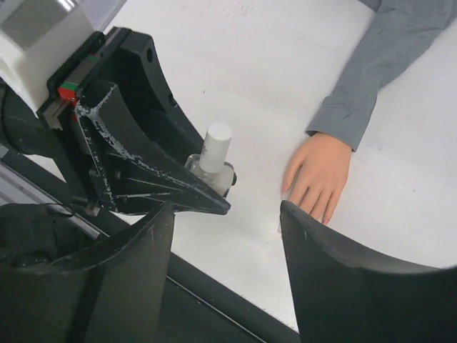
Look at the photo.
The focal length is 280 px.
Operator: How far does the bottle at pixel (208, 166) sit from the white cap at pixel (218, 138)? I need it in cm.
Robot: 2.5
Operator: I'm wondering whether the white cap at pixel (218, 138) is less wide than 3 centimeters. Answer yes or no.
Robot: yes
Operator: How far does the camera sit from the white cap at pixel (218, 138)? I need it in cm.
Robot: 15.8
